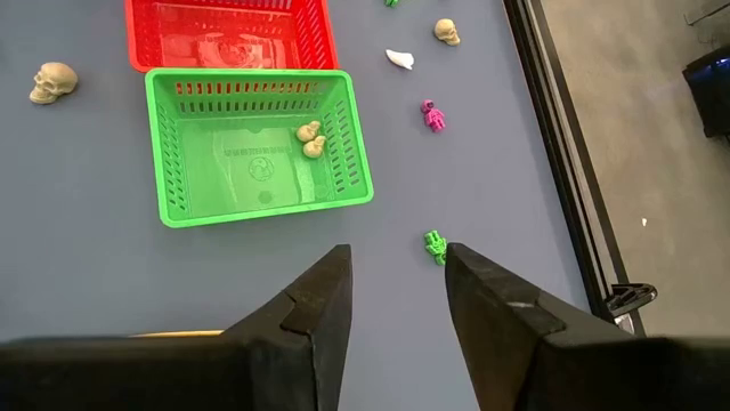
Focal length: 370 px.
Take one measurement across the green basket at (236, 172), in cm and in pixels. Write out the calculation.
Real size ≈ 15.1 cm
Edges: (153, 149), (360, 127)
Size in the image = √((360 − 153)² + (149 − 127)²) = 208 px
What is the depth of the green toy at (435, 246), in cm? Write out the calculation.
Real size ≈ 3.0 cm
Edges: (435, 231), (435, 262)
Size in the image = 262 − 231 = 31 px
Depth = focal length × real size / size in the image = 370 × 3.0 / 31 = 35.8 cm
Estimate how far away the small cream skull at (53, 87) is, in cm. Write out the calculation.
Real size ≈ 2.8 cm
Edges: (53, 63), (53, 102)
Size in the image = 102 − 63 = 39 px
Depth = focal length × real size / size in the image = 370 × 2.8 / 39 = 26.6 cm
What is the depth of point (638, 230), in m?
1.879
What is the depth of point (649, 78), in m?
2.223
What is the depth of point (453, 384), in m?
0.344
